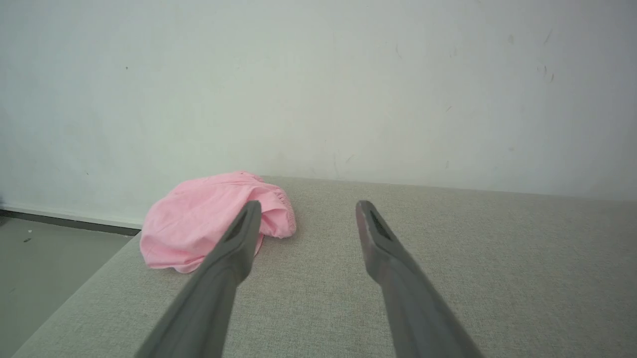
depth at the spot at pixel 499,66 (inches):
18.4
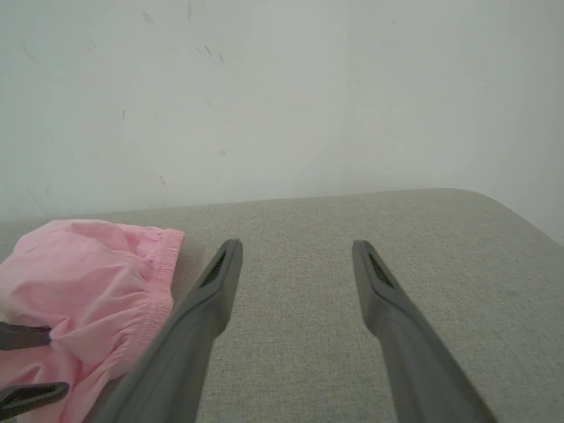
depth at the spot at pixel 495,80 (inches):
18.6
